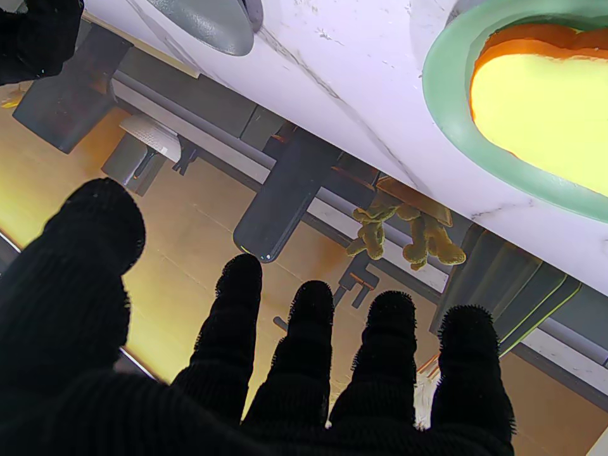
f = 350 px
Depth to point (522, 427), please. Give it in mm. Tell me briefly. 435 millimetres, roughly.
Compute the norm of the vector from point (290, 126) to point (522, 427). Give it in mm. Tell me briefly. The distance is about 530 millimetres.
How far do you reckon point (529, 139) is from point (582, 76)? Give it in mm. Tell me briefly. Straight line: 59 millimetres.
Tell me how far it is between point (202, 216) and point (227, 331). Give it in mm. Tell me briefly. approx 514 millimetres
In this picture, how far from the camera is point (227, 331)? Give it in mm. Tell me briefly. Close to 118 millimetres.
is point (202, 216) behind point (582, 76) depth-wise yes
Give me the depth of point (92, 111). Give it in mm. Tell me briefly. It's 687 millimetres away.
